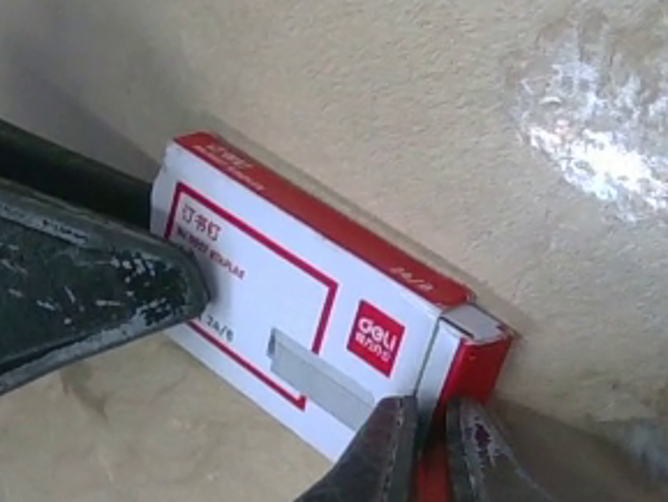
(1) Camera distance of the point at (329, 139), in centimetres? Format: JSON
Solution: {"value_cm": 16.5}
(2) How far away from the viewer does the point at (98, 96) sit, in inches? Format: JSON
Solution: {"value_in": 8.4}
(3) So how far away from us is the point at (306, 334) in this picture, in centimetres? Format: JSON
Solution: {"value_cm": 16.1}
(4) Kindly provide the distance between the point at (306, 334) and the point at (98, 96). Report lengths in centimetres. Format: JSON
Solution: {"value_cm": 8.6}
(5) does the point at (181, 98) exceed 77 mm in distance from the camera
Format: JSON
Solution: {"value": true}
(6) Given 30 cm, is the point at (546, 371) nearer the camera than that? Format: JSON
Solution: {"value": true}
